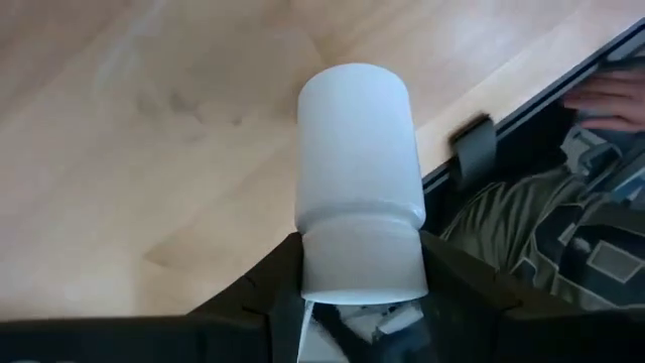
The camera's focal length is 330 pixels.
Of the spot at (168, 68) and the spot at (267, 93), the camera is farther from the spot at (267, 93).
Between the spot at (248, 282) and the spot at (190, 97), the one that lies farther from the camera is the spot at (190, 97).
The segment joining the spot at (168, 68) and the spot at (4, 144) has a length of 5 cm.
The z-distance from the camera to the spot at (4, 144) is 10 cm.
